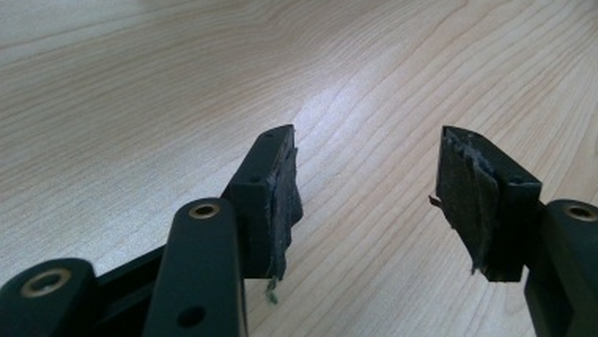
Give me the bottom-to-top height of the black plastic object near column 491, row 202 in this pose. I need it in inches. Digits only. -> 2.9
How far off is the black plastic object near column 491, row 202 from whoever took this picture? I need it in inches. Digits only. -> 3.5
